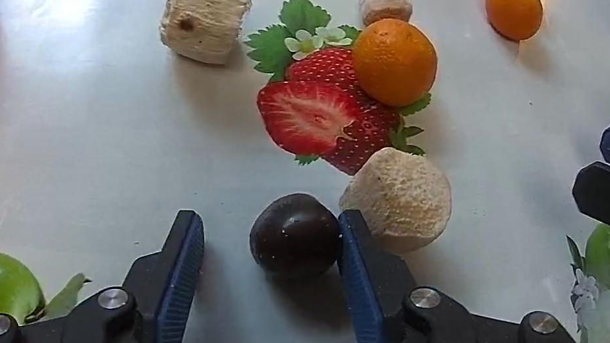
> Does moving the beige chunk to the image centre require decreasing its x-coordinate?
yes
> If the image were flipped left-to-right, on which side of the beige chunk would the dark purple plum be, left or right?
right
